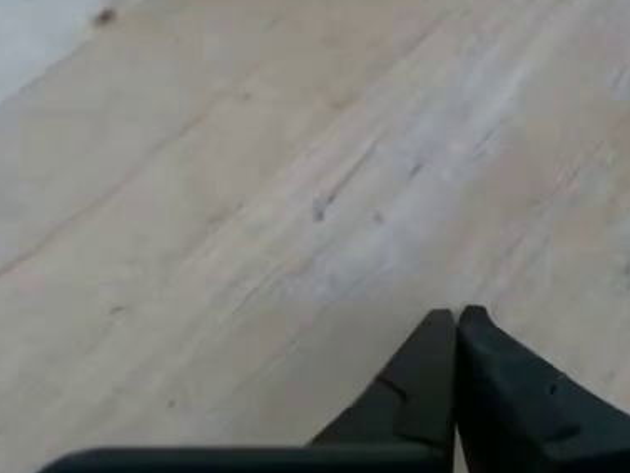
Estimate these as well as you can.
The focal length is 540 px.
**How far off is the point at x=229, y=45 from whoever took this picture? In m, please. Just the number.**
0.104

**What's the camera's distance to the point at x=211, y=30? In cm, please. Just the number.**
10.4

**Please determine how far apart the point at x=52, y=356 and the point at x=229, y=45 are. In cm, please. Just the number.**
6.3

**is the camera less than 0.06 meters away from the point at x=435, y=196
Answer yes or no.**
no

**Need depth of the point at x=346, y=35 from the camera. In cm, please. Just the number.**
10.5

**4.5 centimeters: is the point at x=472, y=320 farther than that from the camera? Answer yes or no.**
yes

